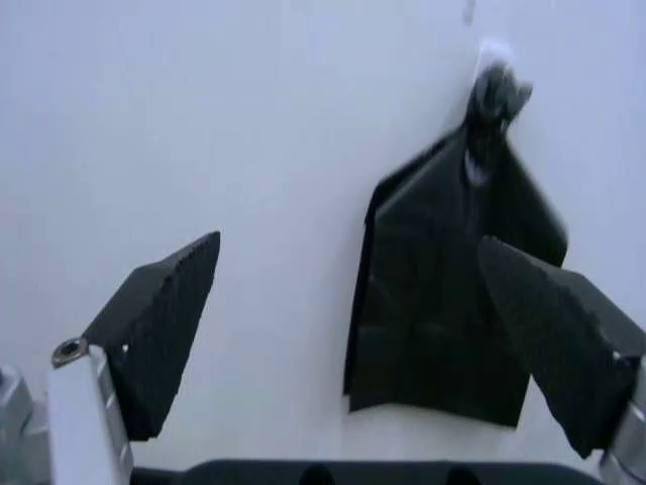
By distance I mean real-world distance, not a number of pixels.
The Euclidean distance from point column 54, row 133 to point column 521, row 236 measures 0.676m.
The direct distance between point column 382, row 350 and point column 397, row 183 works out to 0.194m.
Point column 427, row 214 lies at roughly 0.481m from the camera.
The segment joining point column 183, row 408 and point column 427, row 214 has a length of 0.450m.
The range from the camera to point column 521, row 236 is 0.496m.
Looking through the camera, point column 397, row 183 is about 0.482m away.
